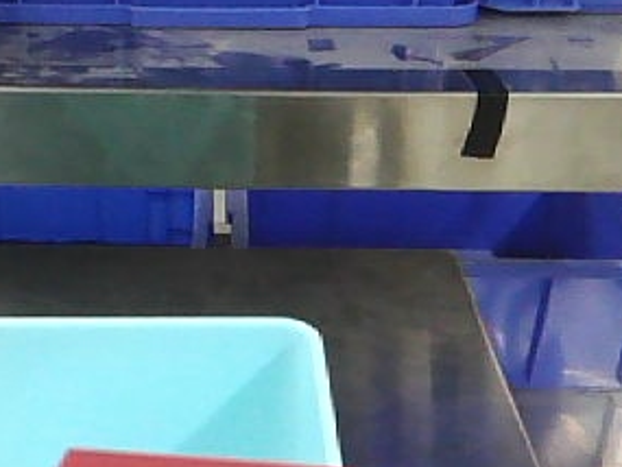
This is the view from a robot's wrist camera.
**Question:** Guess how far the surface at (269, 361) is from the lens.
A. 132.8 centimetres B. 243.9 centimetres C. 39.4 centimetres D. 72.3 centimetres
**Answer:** C.

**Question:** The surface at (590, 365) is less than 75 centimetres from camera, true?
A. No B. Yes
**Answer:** A.

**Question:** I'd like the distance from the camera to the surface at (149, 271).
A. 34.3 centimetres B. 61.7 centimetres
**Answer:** B.

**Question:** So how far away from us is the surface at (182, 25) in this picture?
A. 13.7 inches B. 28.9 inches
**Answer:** B.

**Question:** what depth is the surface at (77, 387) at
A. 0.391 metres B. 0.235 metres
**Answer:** A.

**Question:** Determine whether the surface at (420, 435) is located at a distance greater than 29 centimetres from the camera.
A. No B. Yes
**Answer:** B.

